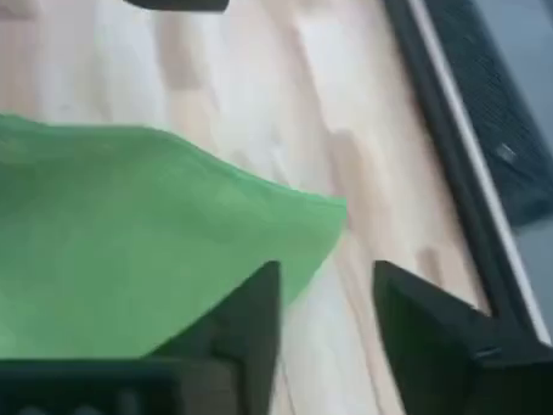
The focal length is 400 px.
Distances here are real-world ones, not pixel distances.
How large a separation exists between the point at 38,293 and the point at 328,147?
243 millimetres

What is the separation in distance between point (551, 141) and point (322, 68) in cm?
144.8

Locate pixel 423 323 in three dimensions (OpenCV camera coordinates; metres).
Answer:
(0.028, 0.022, 0.075)

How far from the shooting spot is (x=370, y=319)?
0.985 ft

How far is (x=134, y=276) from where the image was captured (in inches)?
11.10

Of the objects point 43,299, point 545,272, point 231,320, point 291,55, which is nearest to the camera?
point 231,320

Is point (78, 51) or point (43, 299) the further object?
point (78, 51)

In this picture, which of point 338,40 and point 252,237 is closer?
point 252,237

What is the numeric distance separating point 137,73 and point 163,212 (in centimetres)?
12.7

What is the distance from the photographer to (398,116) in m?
0.358

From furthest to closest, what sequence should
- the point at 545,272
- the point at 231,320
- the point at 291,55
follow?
the point at 545,272
the point at 291,55
the point at 231,320

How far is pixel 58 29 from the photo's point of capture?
0.338 m

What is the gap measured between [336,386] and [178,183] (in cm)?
19.1

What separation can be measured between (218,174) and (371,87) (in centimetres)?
16.6

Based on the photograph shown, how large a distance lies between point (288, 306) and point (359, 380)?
7.4 cm

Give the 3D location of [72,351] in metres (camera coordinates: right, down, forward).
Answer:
(-0.135, 0.095, 0.265)

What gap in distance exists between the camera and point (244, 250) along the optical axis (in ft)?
0.982

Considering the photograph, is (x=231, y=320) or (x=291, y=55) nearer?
(x=231, y=320)

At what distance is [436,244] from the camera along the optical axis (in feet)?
1.069

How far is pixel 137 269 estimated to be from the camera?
284 millimetres

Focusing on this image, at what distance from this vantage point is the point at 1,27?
0.332 m

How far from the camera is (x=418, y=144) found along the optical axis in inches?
13.86

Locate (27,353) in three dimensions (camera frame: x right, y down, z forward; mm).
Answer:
(-163, 95, 262)
